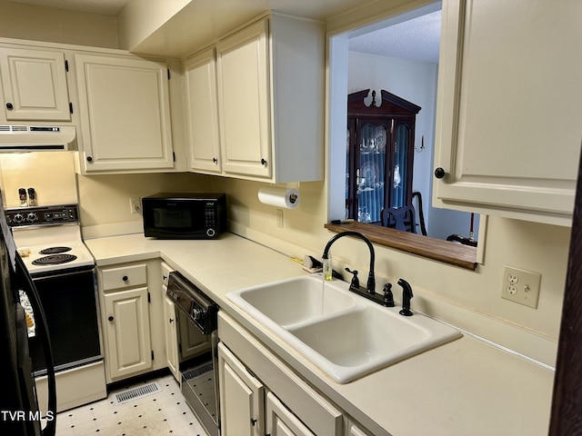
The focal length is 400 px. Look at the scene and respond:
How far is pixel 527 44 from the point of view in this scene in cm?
86

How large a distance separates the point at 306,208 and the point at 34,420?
61.4 inches

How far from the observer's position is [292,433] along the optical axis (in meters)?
1.28

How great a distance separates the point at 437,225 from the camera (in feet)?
14.6

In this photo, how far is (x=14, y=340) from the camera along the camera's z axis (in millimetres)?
704

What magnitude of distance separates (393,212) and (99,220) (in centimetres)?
239

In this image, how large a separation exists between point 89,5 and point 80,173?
3.40ft

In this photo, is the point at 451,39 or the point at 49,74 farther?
the point at 49,74

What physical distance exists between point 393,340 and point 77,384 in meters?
1.89

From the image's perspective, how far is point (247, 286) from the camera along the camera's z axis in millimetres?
1825

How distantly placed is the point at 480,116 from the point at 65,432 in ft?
8.13

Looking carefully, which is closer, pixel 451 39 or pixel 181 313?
pixel 451 39

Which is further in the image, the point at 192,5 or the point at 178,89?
the point at 178,89

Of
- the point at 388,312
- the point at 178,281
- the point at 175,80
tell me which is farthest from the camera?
the point at 175,80

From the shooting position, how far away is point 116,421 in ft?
7.32

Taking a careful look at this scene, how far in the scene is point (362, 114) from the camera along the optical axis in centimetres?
345

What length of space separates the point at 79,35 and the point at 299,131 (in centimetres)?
175

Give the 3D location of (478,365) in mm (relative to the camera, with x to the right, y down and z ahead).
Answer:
(557, 438, 1187)

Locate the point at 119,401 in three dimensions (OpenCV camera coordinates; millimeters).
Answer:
(-1030, 1106, 2402)

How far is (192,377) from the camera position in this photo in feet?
7.07

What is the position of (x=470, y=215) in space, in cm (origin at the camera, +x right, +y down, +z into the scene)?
(190, -2, 423)

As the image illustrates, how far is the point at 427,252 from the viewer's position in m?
1.49

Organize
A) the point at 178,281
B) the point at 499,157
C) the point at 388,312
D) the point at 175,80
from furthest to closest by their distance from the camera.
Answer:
the point at 175,80
the point at 178,281
the point at 388,312
the point at 499,157
